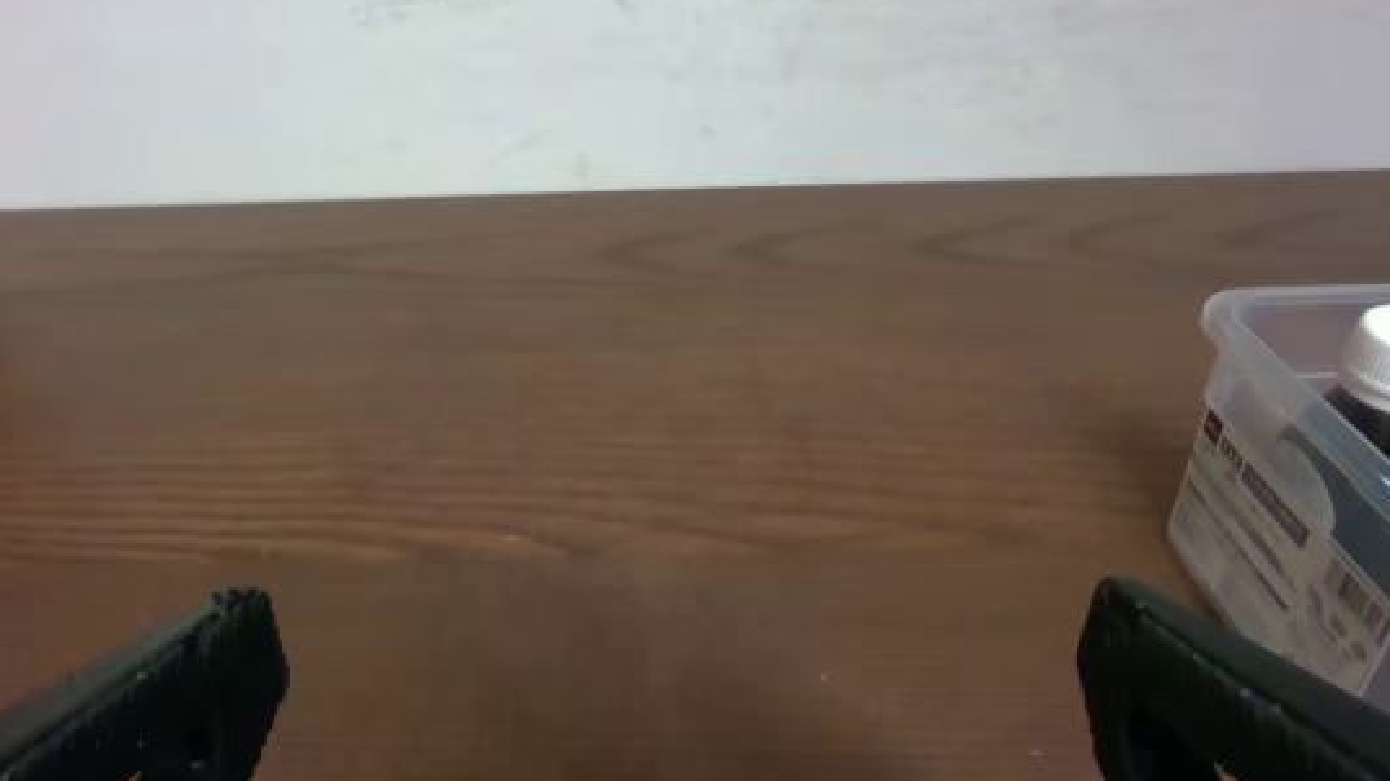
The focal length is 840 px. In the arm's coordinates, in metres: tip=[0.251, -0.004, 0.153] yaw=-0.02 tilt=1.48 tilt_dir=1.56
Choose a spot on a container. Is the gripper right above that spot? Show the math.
Container: pixel (1336, 567)
Where the gripper would land: below the image
Error right in the image ≈ 0.187 m
Error up in the image ≈ 0.099 m
Image right, in the arm's axes = (cos(yaw), sin(yaw)) = (cos(-0.02), sin(-0.02)) = (1.000, -0.020)
Image up, in the arm's axes = (-sin(yaw), cos(yaw)) = (0.020, 1.000)
Move = error right × image right + error up × image up = 0.187 × (1.000, -0.020) + 0.099 × (0.020, 1.000) = (0.189, 0.095) m
Target = tip + move = (0.251, -0.004) + (0.189, 0.095) = (0.440, 0.091) m
Length of the move = √(0.189² + 0.095²) = 0.212 m
Lined up (within 0.02 m)? 0.212 ≥ 0.02, so no
